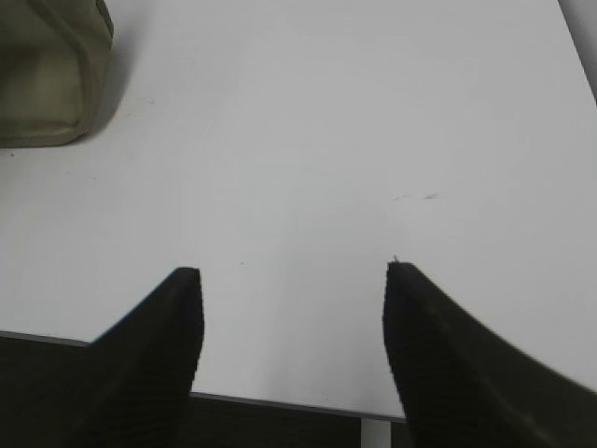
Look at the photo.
Estimate depth: the bag @ (54, 41).
36 centimeters or so.
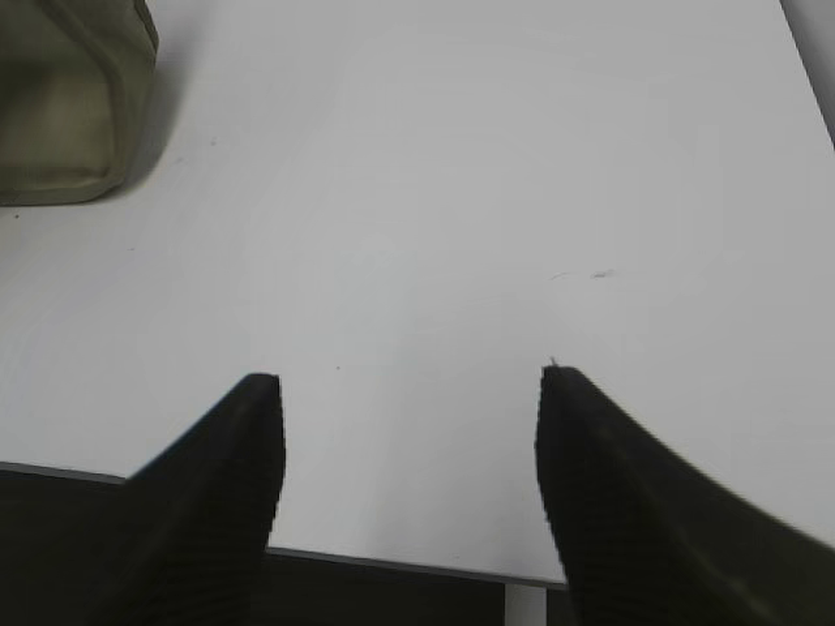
Estimate depth: the bag @ (76, 58).
36 centimeters or so.
